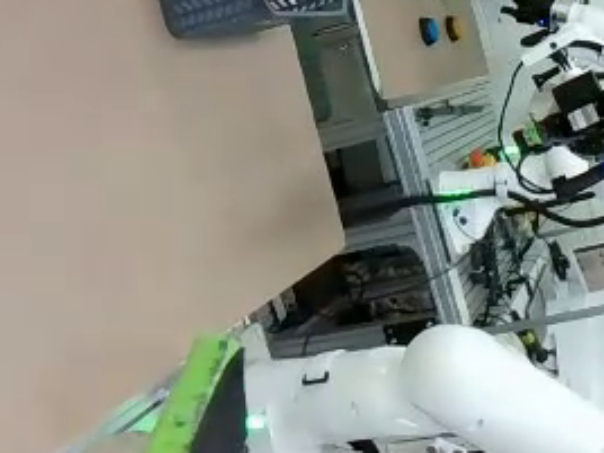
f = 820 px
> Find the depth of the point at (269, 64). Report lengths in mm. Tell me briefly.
The camera sees the point at (269, 64) at a depth of 1115 mm.
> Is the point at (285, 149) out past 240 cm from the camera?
No.
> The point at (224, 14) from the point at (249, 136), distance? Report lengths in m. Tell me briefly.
Going straight from the point at (224, 14) to the point at (249, 136) covers 0.205 m.
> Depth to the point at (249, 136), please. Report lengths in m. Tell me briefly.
The range from the camera to the point at (249, 136) is 1.023 m.
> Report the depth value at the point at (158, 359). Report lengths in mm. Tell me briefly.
In camera coordinates, the point at (158, 359) has a depth of 782 mm.
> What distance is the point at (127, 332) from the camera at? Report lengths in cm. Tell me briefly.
From the viewpoint of this photo, the point at (127, 332) is 75.0 cm away.
